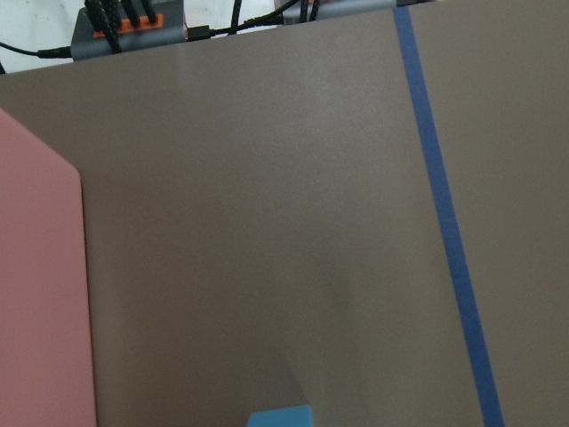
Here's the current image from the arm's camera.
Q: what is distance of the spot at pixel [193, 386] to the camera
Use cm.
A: I'd estimate 21.3 cm.
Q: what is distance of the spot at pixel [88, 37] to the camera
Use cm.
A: I'd estimate 33.9 cm.
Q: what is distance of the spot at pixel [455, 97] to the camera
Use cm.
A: I'd estimate 24.3 cm.
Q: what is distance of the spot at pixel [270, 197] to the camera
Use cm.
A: I'd estimate 23.3 cm.
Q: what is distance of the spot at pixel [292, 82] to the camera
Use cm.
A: I'd estimate 24.7 cm.
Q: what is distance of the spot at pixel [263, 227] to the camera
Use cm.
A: I'd estimate 22.9 cm.
